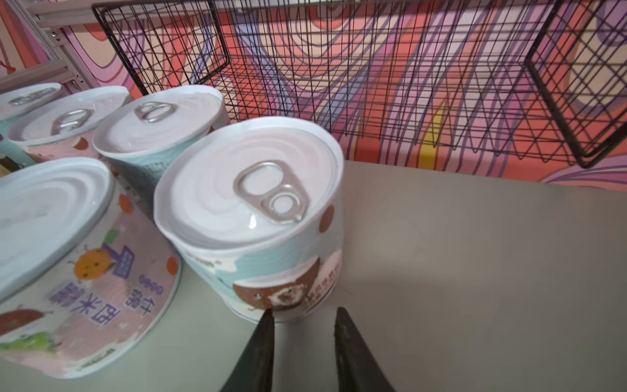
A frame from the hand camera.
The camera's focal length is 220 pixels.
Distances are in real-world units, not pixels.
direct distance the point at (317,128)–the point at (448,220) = 9.7 cm.
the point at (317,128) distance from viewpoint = 10.3 cm.
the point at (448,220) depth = 13.3 cm.
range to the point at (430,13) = 25.4 cm.
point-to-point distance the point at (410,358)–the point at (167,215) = 11.0 cm.
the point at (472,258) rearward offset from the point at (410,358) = 2.4 cm.
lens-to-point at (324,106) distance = 37.5 cm.
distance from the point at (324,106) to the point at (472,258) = 31.5 cm.
